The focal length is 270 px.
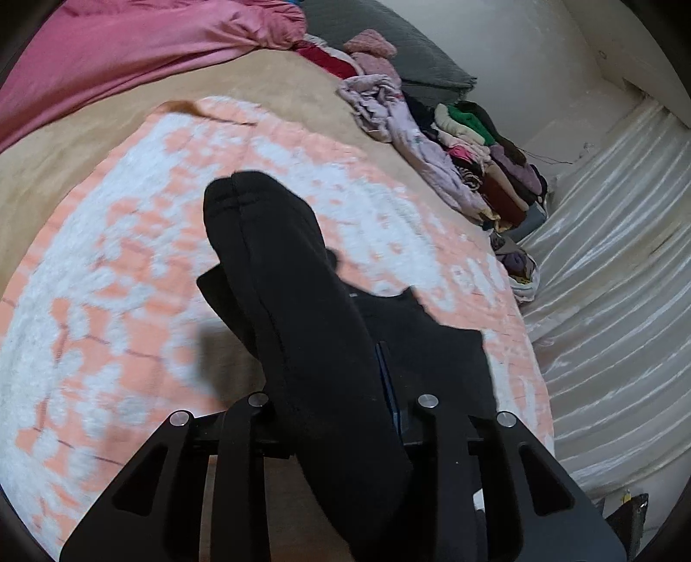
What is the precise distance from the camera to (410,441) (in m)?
0.063

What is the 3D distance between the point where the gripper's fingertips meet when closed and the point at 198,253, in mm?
147

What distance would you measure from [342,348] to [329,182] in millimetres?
346

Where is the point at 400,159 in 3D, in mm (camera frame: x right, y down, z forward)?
(170, -370, 715)

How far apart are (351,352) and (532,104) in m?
2.779

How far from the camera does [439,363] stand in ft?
0.882

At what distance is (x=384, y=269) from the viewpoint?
34.0 centimetres

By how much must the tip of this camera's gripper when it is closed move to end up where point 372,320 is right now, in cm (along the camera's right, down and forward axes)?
(2.7, -0.1, 11.7)

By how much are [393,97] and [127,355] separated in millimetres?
1035

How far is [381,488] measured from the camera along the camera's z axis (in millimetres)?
53

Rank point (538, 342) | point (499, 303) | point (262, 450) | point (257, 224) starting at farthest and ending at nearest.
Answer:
point (538, 342) > point (499, 303) > point (257, 224) > point (262, 450)

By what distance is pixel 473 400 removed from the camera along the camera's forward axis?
0.268 m

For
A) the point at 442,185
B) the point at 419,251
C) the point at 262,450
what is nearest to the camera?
the point at 262,450

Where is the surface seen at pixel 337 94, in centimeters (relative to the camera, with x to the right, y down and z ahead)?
(-2.5, -69.5, 79.2)

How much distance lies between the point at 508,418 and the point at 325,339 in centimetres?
6.3

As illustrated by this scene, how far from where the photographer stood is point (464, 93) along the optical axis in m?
1.459

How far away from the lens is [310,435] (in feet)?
0.206

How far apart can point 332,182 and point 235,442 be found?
0.382 m

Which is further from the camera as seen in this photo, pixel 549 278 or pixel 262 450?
pixel 549 278

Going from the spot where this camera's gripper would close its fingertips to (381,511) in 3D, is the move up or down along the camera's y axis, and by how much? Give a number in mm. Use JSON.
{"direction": "down", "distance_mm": 23}

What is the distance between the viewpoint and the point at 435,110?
60.52 inches

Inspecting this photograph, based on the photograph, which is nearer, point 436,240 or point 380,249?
point 380,249

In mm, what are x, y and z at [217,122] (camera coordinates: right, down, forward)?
(-183, -235, 301)

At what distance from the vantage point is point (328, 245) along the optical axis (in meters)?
0.296

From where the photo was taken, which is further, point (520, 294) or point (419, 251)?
point (520, 294)

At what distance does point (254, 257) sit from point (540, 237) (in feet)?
6.984

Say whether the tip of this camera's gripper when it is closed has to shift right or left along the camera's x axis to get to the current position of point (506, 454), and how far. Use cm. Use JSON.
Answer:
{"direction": "right", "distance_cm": 4.2}
